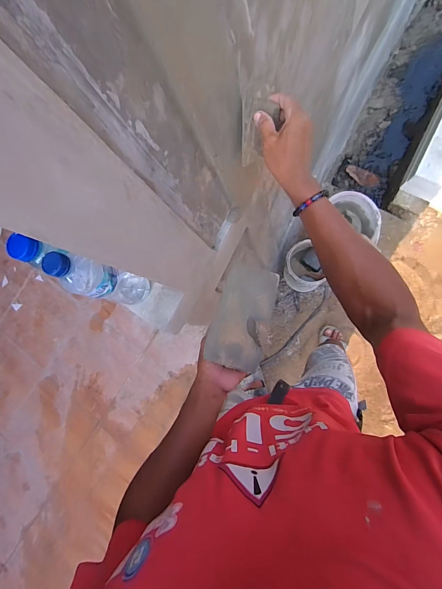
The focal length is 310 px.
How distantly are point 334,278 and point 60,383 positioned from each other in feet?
4.656

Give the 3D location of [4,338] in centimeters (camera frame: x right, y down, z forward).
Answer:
(-107.5, 21.9, 155.2)

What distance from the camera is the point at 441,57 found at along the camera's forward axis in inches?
66.01

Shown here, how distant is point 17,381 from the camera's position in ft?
5.004

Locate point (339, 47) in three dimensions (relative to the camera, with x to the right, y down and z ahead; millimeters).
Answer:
(301, -629, 795)

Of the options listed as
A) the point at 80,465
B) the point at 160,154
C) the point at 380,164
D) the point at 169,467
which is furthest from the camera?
the point at 380,164

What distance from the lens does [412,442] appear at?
24.8cm

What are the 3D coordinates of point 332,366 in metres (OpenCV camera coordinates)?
(0.260, 0.168, 0.726)

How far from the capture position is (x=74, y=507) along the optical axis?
1.389 meters

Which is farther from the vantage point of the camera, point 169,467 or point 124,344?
point 124,344

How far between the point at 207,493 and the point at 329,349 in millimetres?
600

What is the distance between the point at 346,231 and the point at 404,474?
288mm

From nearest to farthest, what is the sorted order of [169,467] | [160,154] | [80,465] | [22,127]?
[22,127] → [160,154] → [169,467] → [80,465]

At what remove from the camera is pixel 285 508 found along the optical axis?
0.238m

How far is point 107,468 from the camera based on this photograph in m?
1.392

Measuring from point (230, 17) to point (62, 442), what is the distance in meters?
1.642

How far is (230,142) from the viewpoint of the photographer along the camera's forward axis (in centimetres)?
47.2

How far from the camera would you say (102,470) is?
1393 millimetres

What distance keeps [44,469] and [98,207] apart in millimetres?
1597

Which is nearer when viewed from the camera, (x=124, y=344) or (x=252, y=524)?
(x=252, y=524)

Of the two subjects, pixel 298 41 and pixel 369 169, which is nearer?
pixel 298 41

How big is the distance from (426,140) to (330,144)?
42.1 cm

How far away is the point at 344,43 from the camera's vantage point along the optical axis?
818mm
